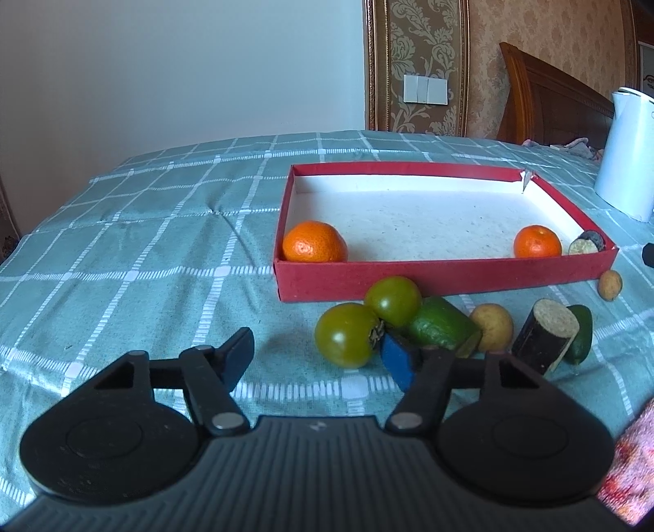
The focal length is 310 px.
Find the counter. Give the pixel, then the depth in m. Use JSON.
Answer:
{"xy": [123, 262], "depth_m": 0.245}

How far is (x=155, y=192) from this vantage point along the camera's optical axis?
1.262ft

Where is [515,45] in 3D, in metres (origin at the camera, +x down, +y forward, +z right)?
(-0.890, 0.830, 0.828)

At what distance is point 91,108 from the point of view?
23.98 inches

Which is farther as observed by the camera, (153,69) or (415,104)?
(415,104)

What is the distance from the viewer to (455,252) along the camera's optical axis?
9.41 inches

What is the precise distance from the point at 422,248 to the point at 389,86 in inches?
28.61

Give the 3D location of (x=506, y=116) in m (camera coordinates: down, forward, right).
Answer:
(-0.560, 0.938, 0.744)

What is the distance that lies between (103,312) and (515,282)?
0.313 meters

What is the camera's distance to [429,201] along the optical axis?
12.38 inches

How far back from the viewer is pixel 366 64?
2.337ft

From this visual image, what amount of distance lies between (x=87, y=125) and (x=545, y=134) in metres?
1.670

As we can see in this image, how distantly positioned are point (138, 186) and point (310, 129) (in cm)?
55.0

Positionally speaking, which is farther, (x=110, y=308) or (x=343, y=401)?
(x=110, y=308)

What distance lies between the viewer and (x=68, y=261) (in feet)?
0.820

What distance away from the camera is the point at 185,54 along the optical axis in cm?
62.8

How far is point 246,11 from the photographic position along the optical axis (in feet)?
1.975

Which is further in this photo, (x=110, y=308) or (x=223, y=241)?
(x=223, y=241)
